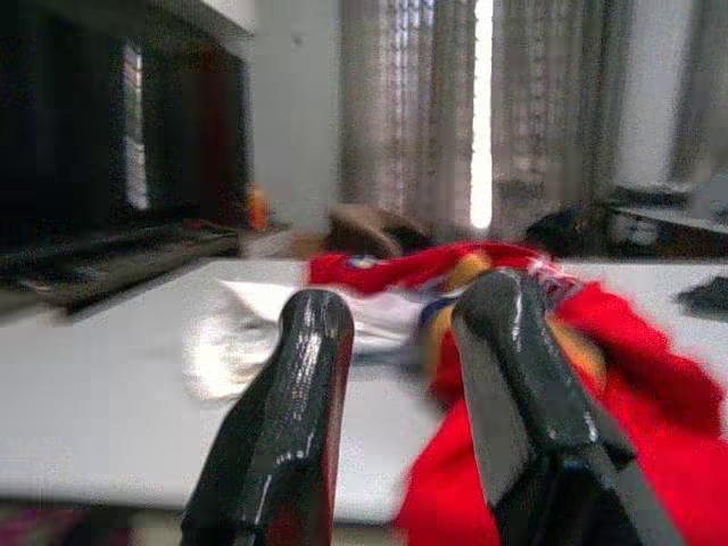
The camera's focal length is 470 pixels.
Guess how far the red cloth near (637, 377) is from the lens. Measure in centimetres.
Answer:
31.3
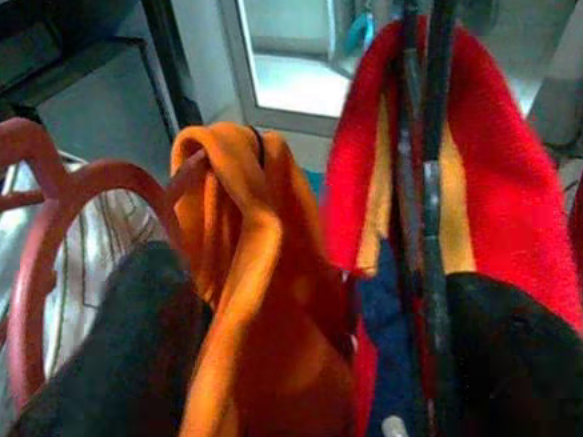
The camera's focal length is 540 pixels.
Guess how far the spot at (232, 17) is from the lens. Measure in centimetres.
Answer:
147.7
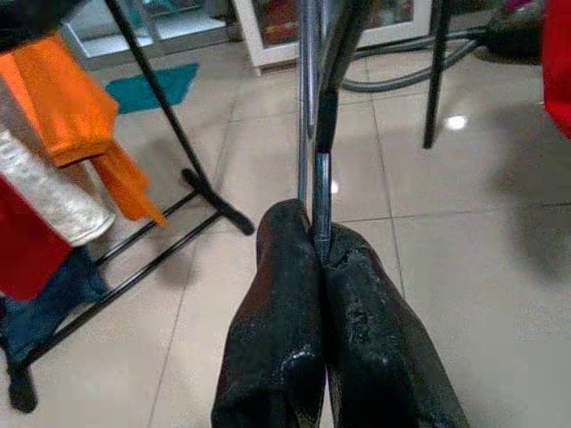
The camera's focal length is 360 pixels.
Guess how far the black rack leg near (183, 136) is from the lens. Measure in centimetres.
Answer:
93.0
